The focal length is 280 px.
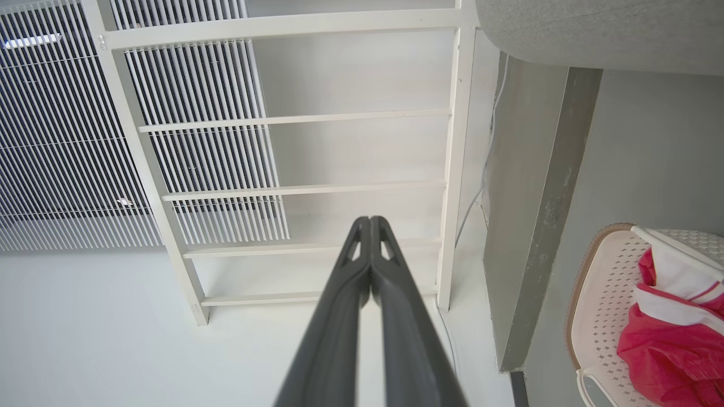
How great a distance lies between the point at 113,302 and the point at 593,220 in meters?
1.559

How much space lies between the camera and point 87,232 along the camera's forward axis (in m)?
1.072

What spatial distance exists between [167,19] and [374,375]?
3.881 ft

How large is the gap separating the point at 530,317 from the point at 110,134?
1.434m

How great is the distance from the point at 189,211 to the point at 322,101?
1.874 feet

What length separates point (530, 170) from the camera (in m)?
0.684

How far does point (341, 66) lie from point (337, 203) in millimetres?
468

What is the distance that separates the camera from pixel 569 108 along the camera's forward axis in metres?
0.557

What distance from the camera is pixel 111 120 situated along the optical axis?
85.6 centimetres

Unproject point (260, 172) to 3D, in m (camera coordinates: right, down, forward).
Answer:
(-0.305, -0.086, 0.828)

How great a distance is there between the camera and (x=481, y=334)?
923 mm

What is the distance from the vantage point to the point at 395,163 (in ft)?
3.298

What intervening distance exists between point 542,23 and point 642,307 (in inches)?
16.72

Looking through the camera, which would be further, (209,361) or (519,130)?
(209,361)

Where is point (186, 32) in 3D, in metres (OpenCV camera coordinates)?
(-0.405, -0.388, 0.619)

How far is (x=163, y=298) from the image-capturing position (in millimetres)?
1029

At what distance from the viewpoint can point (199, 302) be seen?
950 mm

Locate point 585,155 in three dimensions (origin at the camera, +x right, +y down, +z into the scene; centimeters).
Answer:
(48.3, -9.9, 58.9)

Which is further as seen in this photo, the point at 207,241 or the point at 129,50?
the point at 207,241

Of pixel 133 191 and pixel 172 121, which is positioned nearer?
pixel 172 121

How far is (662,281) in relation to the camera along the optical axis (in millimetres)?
375
